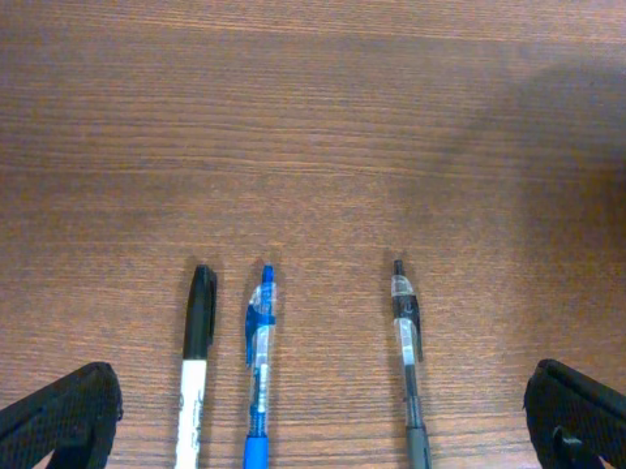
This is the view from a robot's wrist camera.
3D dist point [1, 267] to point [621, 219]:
36.8 cm
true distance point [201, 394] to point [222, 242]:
8.3 cm
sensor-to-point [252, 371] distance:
22.7 cm
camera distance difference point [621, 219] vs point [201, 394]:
3.5 cm
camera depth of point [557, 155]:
26.4 cm
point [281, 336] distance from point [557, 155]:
20.7 cm
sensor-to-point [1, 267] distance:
24.4 cm
